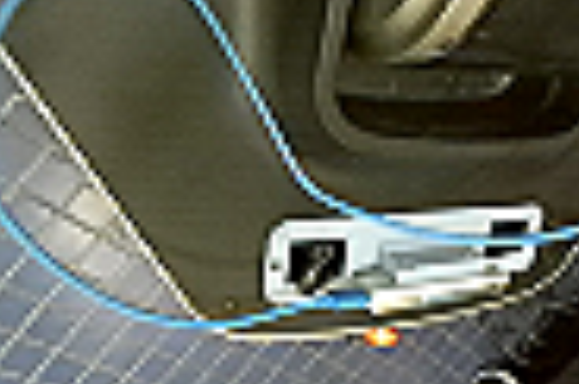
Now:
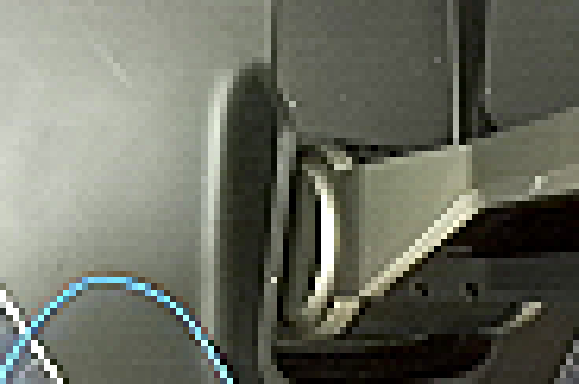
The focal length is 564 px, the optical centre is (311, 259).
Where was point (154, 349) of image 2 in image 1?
[171, 69]
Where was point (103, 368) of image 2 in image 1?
[103, 91]
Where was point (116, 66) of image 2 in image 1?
out of view
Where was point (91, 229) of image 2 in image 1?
out of view
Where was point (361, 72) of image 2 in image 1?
out of view
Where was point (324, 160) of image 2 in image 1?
out of view
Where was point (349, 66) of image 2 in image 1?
out of view
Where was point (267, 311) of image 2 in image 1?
[334, 20]
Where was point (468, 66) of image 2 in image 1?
out of view
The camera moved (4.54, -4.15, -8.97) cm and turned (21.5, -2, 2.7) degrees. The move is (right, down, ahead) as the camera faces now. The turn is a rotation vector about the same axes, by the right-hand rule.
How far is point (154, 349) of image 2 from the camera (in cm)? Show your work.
Same point in image 1: (171, 69)
Lens distortion: small
Without the rotation = (171, 69) rotated by (-21.5, 2, -2.7) degrees = (195, 294)
Shift in y = 294 − 349 = -55 px
Pixels from centre = 294 − 259 = 35 px
Depth = (focal length × move down − pixels from centre × move ahead) ÷ shift = (564 × (-4.15) − 35 × (-8.97)) ÷ (-55) = (-2340.6 − (-313.95)) ÷ (-55) = -2026.65 ÷ (-55) = 36.8 cm
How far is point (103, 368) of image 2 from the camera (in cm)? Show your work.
Same point in image 1: (103, 91)
Lens distortion: small
Without the rotation = (103, 91) rotated by (-21.5, 2, -2.7) degrees = (130, 317)
Shift in y = 317 − 368 = -51 px
Pixels from centre = 317 − 259 = 58 px
Depth = (focal length × move down − pixels from centre × move ahead) ÷ shift = (564 × (-4.15) − 58 × (-8.97)) ÷ (-51) = (-2340.6 − (-520.26)) ÷ (-51) = -1820.34 ÷ (-51) = 35.7 cm
